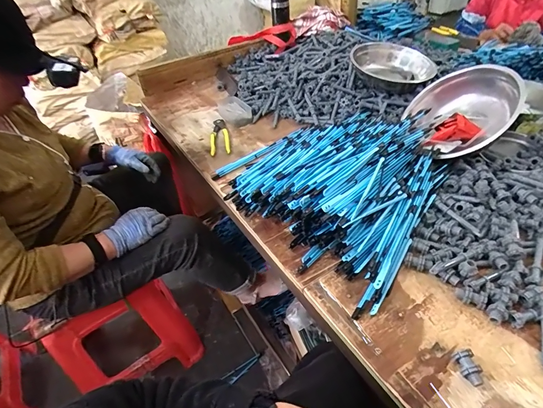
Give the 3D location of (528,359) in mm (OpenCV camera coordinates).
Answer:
(315, 191, 403)

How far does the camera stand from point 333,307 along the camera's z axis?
479mm

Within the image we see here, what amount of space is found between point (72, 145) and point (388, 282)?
856mm

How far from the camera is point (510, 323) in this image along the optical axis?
434 millimetres

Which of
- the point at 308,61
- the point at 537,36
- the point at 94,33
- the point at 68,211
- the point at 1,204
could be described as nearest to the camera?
the point at 1,204

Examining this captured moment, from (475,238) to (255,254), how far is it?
1.02 meters

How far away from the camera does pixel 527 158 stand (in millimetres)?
658

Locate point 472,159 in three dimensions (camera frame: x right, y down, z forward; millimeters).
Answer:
(395, -87, 647)

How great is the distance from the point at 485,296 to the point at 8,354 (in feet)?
5.48

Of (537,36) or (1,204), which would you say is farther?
(537,36)

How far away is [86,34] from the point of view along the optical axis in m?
1.90

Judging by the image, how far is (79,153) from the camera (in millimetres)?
899

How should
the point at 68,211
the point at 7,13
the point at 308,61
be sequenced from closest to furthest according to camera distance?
the point at 7,13, the point at 68,211, the point at 308,61

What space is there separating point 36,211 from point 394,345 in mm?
700

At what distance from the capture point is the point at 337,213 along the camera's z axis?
0.50 m

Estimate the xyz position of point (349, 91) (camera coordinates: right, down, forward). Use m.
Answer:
(0.220, -0.316, 0.923)

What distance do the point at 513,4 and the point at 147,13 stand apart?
6.426ft

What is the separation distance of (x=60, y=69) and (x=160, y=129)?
39.8 centimetres

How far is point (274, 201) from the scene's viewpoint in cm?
58.4

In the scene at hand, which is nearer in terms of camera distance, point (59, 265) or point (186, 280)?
point (59, 265)

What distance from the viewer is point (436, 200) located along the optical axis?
575 millimetres

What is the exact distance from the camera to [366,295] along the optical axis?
1.554ft

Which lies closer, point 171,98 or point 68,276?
point 68,276
